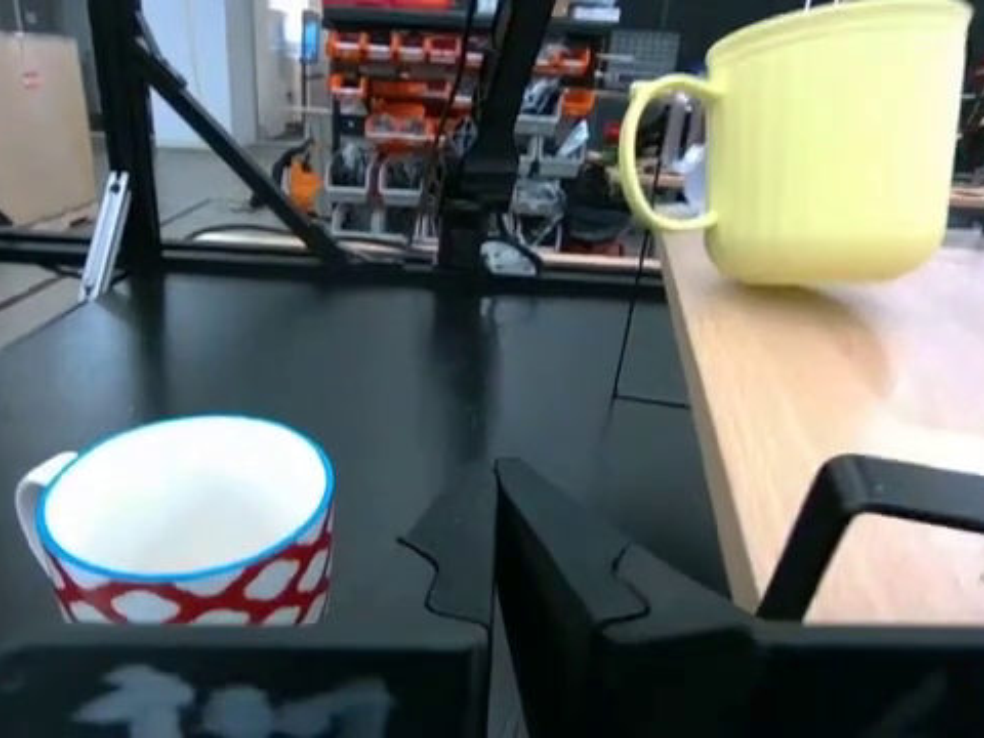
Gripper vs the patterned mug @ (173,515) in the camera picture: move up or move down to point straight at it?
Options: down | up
down
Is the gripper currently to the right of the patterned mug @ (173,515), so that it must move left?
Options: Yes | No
Yes
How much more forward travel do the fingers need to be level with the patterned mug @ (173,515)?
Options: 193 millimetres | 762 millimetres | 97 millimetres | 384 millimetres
97 millimetres
